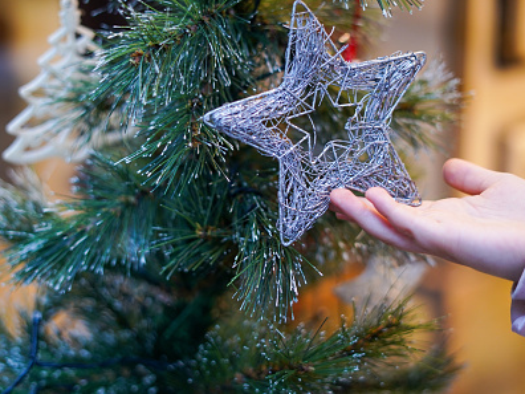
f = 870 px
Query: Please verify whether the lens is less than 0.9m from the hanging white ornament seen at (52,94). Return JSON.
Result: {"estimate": true}
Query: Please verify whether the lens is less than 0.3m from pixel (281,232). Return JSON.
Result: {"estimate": false}
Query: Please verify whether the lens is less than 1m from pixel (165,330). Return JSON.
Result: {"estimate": true}
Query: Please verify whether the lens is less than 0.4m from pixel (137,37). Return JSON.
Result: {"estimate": false}
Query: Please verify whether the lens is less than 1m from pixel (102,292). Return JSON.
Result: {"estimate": true}
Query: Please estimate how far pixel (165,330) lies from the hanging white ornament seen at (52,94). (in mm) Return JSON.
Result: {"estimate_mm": 197}
